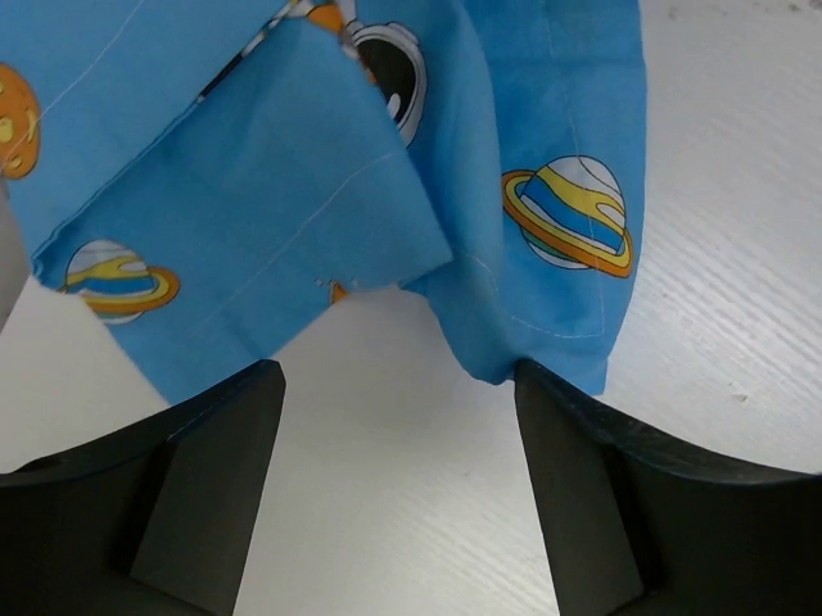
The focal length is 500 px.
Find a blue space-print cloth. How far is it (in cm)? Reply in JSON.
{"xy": [172, 173], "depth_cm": 18.8}
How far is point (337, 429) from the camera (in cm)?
20.6
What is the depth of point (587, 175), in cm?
16.9
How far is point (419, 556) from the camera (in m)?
0.207
